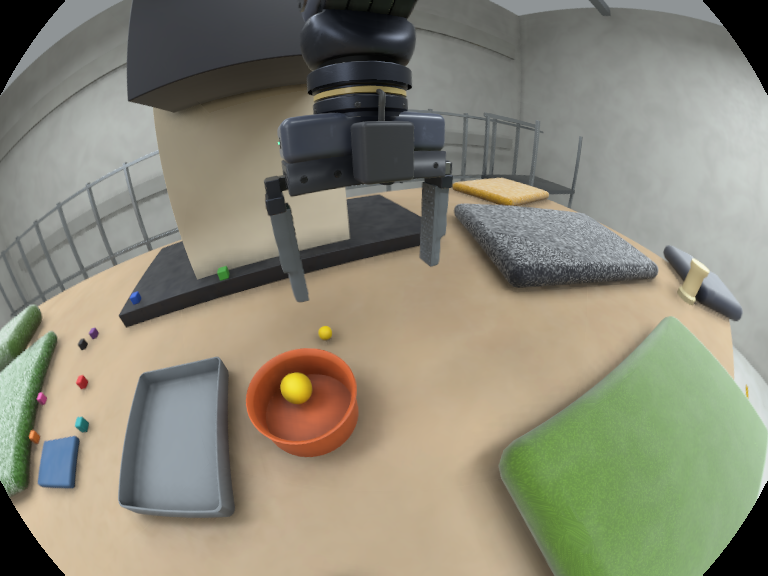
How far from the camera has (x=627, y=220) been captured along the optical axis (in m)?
2.040

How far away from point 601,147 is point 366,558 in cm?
380.4

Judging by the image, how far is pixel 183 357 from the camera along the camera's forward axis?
0.310 metres

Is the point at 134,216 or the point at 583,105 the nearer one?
the point at 134,216

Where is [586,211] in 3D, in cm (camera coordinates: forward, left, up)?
(256.7, -265.9, 100.5)

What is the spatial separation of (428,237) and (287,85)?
0.379 m

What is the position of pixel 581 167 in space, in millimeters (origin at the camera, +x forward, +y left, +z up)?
(2408, -2558, 1561)

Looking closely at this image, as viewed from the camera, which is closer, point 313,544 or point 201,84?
point 313,544

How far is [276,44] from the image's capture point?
0.567ft

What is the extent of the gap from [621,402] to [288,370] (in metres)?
0.381

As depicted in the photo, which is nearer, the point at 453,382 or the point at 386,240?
the point at 453,382

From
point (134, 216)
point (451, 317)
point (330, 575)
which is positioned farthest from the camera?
point (134, 216)

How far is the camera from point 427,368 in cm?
30.7

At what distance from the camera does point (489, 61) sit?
230.2cm

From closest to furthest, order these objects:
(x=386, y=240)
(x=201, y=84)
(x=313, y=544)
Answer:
(x=313, y=544) → (x=201, y=84) → (x=386, y=240)

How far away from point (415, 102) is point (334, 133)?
3008 millimetres

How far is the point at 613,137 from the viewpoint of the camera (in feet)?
5.955

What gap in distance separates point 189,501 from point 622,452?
424 mm

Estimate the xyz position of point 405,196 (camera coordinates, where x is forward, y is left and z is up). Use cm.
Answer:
(94.8, -8.2, 35.1)

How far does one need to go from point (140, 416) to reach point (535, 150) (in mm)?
2394

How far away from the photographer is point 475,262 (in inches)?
20.44

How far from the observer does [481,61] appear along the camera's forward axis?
2.276m

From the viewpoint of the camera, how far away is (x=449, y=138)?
271.5cm
